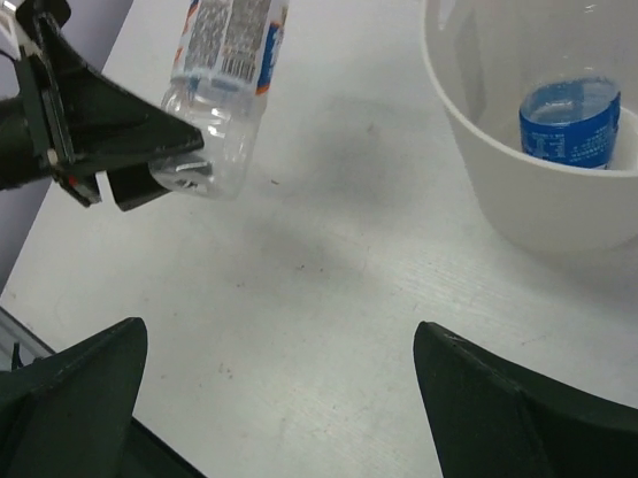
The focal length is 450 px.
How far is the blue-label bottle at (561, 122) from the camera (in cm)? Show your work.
Physical size ≈ 6.8 cm
Edge pixels: (520, 122), (619, 122)
Size in pixels = 619 - 520 = 99 px
Depth = focal length * physical size / size in pixels = 450 * 6.8 / 99 = 30.9 cm
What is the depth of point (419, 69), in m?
0.50
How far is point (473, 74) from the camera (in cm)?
34.2
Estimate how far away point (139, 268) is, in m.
0.62
